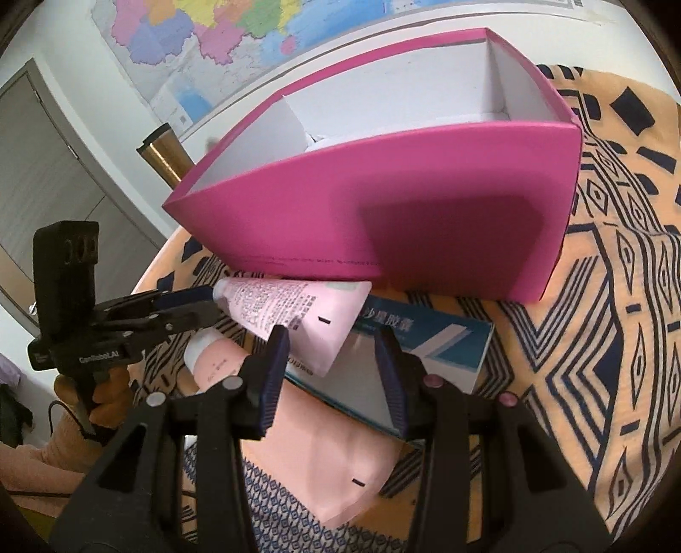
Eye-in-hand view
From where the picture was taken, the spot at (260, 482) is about 116 mm away.
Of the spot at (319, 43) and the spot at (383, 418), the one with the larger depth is the spot at (319, 43).
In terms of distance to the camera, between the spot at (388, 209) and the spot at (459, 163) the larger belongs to the spot at (388, 209).
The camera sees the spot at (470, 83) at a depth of 202 mm.
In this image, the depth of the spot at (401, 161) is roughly 81 mm.
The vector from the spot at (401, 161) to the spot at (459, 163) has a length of 20 mm.
